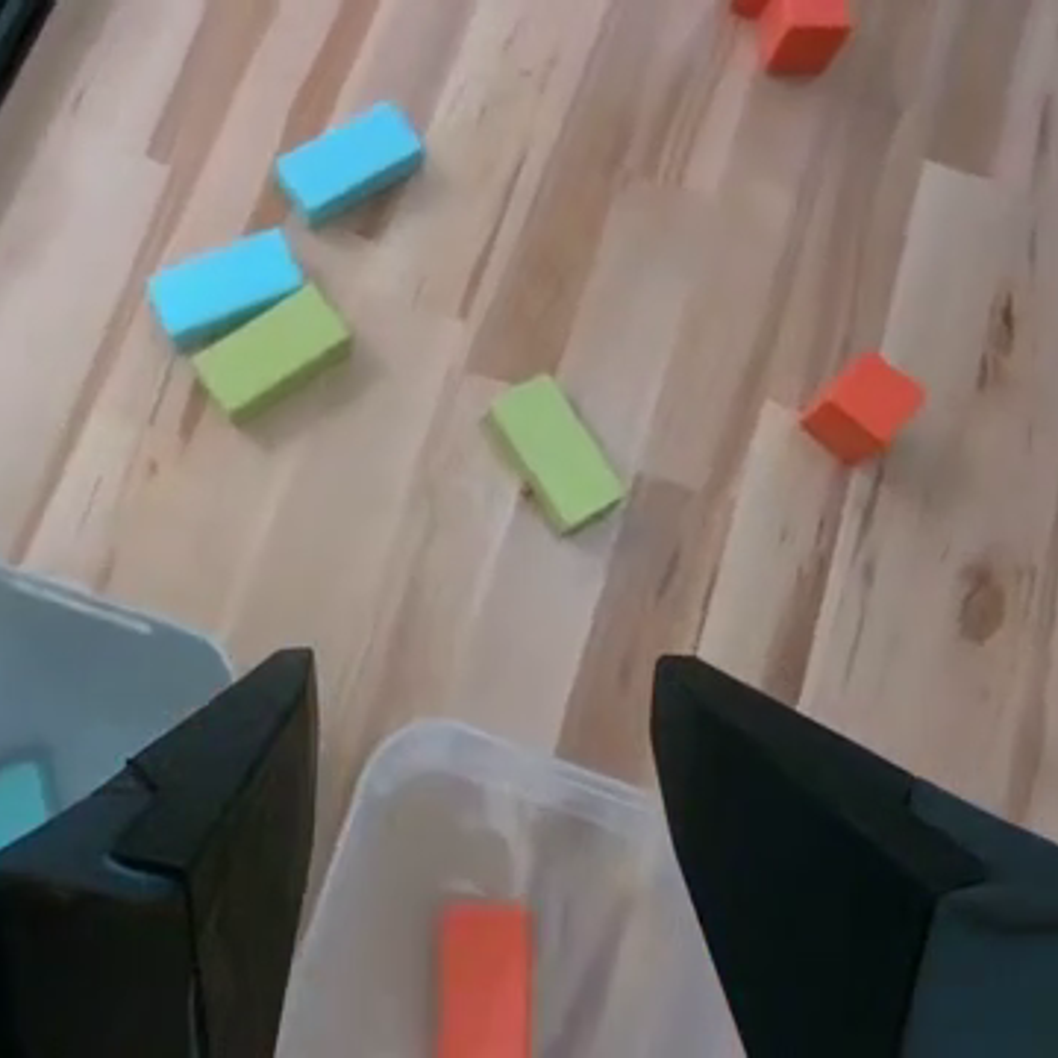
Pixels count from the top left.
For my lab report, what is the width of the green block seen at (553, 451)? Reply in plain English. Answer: The breadth of the green block seen at (553, 451) is about 1.2 inches.
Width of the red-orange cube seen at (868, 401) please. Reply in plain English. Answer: The physical width of the red-orange cube seen at (868, 401) comes out to 1.6 inches.
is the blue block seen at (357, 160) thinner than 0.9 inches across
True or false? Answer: False
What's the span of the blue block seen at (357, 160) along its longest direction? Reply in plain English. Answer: Based on the photo, the length of the blue block seen at (357, 160) is estimated at 2.5 inches.
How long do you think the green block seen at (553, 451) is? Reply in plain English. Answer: The longest visible dimension of the green block seen at (553, 451) is 2.5 inches.
